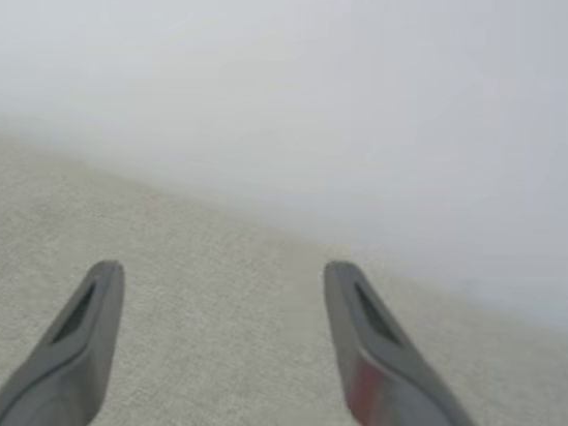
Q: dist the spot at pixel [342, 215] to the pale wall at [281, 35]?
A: Around 215 millimetres
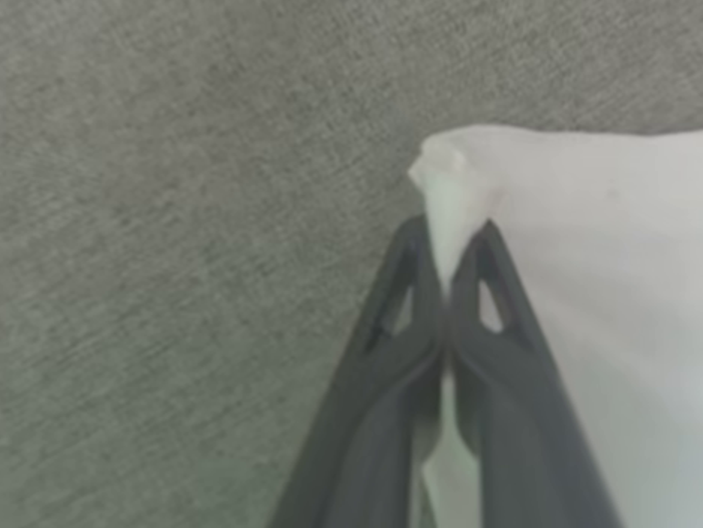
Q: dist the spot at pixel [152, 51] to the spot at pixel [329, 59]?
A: Around 30 millimetres
